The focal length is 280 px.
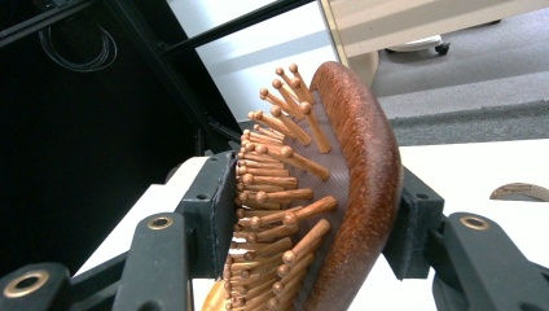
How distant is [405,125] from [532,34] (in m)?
0.795

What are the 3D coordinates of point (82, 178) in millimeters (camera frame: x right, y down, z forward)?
(-826, 100, 1206)

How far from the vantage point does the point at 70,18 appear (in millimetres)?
1132

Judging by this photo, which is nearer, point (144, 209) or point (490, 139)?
point (144, 209)

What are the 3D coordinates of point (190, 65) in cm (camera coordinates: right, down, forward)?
(-40.3, -43.6, 136.6)

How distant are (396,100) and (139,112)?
1.309m

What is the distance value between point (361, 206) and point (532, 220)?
0.799 ft

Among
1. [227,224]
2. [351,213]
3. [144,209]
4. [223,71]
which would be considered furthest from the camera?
[223,71]

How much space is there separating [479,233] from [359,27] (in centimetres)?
130.6

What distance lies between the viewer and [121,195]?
1349mm

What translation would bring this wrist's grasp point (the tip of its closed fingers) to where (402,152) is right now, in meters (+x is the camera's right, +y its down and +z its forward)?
(0.154, -0.010, 0.245)

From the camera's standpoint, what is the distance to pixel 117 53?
128.9 centimetres

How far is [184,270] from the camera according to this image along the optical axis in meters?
0.057

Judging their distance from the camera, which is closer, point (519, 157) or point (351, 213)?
point (351, 213)

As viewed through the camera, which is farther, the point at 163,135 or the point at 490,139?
the point at 163,135

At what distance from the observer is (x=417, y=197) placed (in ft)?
0.253

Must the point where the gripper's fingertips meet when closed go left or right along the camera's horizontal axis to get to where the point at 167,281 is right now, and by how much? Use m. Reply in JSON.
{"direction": "left", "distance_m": 0.029}

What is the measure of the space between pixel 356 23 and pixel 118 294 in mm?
1339

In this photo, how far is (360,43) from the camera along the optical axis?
124.8cm

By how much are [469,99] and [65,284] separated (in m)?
1.521

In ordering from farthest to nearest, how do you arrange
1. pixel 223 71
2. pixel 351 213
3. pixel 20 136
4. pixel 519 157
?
pixel 223 71 > pixel 20 136 > pixel 519 157 > pixel 351 213

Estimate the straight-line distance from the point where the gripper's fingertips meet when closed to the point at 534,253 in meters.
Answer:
0.213

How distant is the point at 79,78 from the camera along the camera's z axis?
1.189 metres

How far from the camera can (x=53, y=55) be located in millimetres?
1113

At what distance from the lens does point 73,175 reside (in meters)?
1.175

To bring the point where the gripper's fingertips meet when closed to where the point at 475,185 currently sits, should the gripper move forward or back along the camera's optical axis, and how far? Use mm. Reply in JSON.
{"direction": "forward", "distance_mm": 167}

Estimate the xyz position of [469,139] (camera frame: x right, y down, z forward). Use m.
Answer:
(0.765, -0.062, 1.093)
